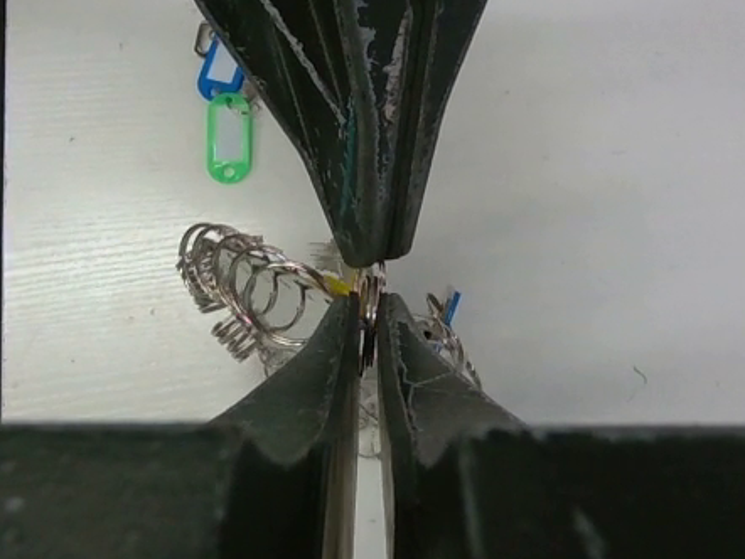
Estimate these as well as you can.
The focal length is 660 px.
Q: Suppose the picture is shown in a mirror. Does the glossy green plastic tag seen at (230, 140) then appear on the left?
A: No
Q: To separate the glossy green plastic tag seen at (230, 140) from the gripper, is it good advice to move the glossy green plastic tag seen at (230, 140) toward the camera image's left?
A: Yes
